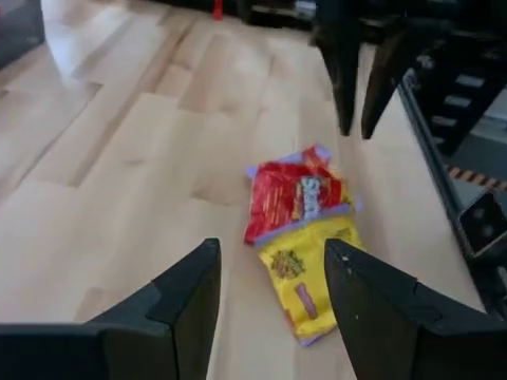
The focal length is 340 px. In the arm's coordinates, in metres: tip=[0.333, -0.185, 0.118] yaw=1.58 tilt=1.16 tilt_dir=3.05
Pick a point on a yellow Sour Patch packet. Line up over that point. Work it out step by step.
Yellow Sour Patch packet: at (293, 254)
Where the gripper would land: (217, 376)
Error right in the image ≈ 0.045 m
Error up in the image ≈ 0.075 m
Image right, in the arm's axes = (cos(yaw), sin(yaw)) = (cos(1.58), sin(1.58)) = (-0.009, 1.000)
Image up, in the arm's axes = (-sin(yaw), cos(yaw)) = (-1.000, -0.009)
Move = error right × image right + error up × image up = 0.045 × (-0.009, 1.000) + 0.075 × (-1.000, -0.009) = (-0.075, 0.044) m
New position = tip + move = (0.333, -0.185) + (-0.075, 0.044) = (0.258, -0.141) m
Length of the move = √((-0.075)² + 0.044²) = 0.087 m
Lined up before the move (within 0.02 m)? 0.087 ≥ 0.02, so no
